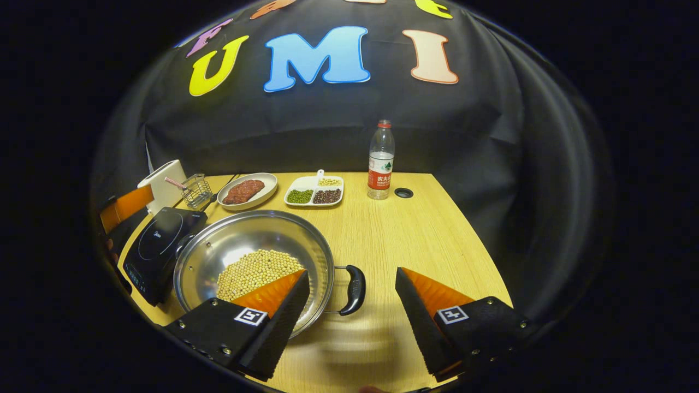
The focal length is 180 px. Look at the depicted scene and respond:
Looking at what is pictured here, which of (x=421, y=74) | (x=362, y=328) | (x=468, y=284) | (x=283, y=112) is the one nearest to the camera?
(x=362, y=328)

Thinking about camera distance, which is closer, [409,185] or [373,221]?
[373,221]

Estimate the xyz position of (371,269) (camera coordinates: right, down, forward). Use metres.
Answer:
(0.035, 0.134, 0.279)

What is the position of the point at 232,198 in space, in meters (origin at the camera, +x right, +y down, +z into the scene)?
(-0.360, -0.007, 0.444)

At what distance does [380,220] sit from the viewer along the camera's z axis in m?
0.392

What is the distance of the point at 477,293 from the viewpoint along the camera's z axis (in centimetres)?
20.0

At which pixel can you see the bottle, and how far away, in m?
(380, 158), 0.400 m

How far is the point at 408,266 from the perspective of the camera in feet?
0.910

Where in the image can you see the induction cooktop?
[161,251]

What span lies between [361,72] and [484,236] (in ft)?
2.811

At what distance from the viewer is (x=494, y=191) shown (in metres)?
0.519

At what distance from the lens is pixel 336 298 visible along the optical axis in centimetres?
23.0

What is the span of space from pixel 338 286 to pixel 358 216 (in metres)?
0.198

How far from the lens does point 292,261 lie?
0.269 metres

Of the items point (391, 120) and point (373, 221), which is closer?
point (373, 221)

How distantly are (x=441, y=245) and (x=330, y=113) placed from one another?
51.5cm

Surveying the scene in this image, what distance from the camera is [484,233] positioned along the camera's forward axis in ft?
1.936

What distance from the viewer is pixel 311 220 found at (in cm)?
39.9

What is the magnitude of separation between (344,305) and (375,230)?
19.1cm
